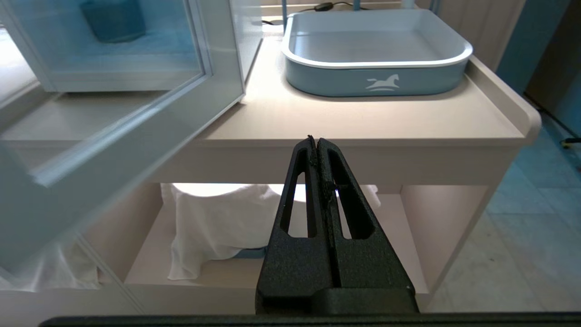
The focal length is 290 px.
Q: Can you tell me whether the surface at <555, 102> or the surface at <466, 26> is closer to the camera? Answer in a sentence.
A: The closer one is the surface at <466, 26>.
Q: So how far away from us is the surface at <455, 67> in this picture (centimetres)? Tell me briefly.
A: Depth: 50.1 centimetres.
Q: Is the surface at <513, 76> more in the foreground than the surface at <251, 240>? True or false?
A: false
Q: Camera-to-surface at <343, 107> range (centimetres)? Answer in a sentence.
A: That's 49.9 centimetres.
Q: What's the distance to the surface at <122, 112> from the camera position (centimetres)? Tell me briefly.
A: Looks like 50.9 centimetres.
